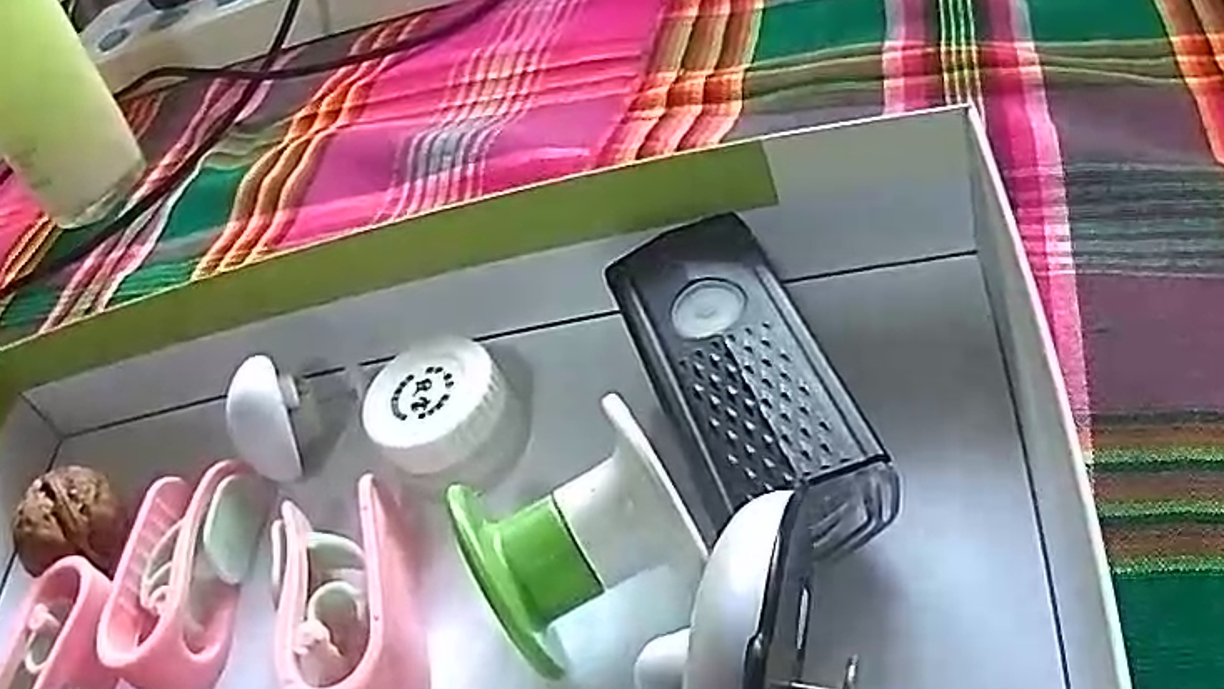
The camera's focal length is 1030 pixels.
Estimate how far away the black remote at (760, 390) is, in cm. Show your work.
Real size ~ 2.6 cm
Endpoints: (678, 434), (827, 355)
Size in pixels = sqrt((827 - 678)**2 + (434 - 355)**2) = 169 px
Distance = focal length * real size / size in pixels = 1030 * 2.6 / 169 = 15.8 cm
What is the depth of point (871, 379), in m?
0.18
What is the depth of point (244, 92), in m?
0.32
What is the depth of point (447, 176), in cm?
25.3
